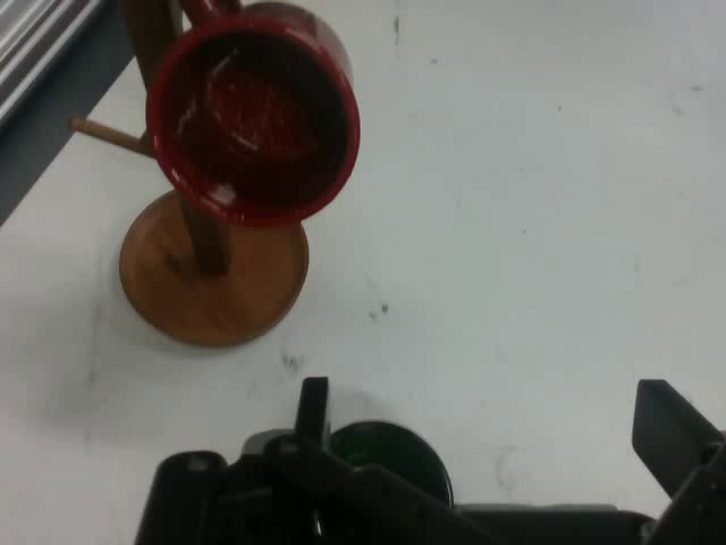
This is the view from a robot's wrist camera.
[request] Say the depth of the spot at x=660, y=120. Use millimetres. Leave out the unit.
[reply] 668
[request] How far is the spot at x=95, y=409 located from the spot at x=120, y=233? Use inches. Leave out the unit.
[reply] 5.9
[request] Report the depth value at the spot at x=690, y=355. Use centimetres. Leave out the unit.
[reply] 54.7
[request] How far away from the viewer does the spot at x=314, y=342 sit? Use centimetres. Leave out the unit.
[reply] 53.5
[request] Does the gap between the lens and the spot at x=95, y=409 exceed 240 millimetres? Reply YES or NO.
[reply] YES
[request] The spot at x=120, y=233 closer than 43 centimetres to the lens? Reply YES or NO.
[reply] NO
